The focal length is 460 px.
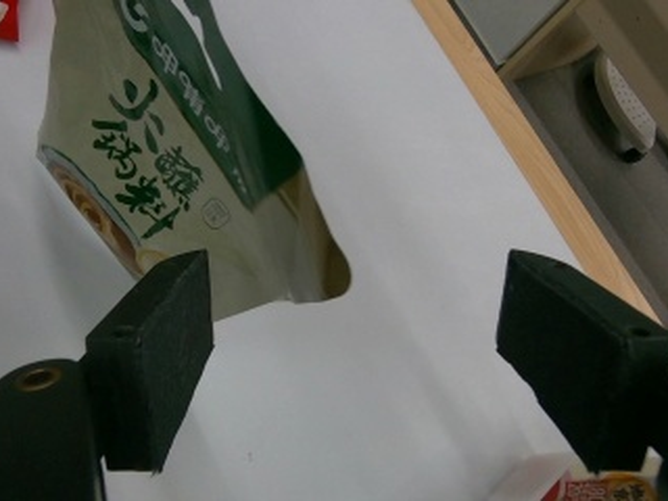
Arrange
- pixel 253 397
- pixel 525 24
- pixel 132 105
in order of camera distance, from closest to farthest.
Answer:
pixel 132 105 → pixel 253 397 → pixel 525 24

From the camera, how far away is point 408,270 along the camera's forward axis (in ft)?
1.074

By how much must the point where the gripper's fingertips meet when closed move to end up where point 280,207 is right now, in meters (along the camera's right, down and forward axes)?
(-0.020, -0.019, 0.017)

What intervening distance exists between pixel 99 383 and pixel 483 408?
0.969 feet

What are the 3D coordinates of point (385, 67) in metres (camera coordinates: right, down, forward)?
(0.045, -0.161, 0.401)

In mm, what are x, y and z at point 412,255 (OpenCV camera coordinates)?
(57, 4, 334)

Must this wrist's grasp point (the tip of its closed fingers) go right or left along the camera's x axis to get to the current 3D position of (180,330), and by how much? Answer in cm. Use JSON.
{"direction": "left", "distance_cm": 3.2}

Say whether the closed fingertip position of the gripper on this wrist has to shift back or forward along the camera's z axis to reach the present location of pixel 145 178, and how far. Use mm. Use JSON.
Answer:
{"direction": "forward", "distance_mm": 46}

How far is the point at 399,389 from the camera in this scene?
11.40 inches

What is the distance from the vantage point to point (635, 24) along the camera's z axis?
1184mm

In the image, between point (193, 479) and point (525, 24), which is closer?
point (193, 479)

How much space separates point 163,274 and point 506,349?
0.075 m

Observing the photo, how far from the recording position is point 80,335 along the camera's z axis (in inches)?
8.84

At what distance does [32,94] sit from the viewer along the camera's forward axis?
0.852 feet

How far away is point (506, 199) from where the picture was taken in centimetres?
40.1

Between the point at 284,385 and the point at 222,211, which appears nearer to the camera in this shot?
the point at 222,211

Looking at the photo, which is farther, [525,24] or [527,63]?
[527,63]

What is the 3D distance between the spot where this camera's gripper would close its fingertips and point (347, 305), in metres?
0.186

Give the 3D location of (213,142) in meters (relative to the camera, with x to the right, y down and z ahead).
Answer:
(-0.036, -0.032, 0.133)

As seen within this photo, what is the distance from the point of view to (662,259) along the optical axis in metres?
1.562

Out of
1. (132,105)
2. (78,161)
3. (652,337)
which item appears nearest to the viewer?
(652,337)

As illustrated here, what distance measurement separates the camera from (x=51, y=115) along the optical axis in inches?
6.51

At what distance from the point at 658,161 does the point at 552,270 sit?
2.128 m

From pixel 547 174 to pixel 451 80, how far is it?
0.143 meters

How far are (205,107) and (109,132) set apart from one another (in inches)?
1.94

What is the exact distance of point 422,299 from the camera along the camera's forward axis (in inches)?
12.70

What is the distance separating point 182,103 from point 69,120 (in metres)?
0.059
